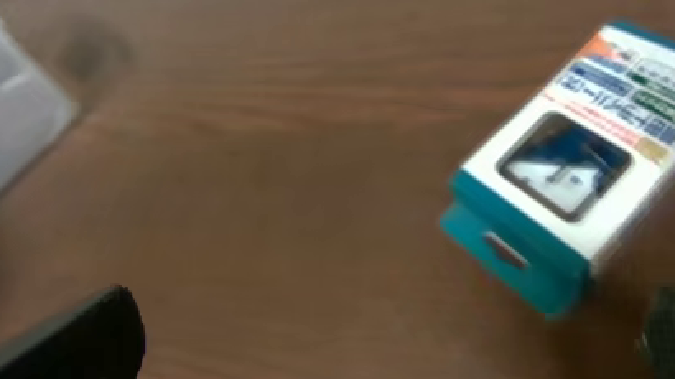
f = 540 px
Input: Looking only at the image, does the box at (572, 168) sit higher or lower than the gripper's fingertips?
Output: Higher.
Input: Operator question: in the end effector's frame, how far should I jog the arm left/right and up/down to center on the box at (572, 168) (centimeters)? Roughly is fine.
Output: 9 cm right, 5 cm down.
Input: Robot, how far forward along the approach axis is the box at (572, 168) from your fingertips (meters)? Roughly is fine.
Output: Roughly 0.15 m.
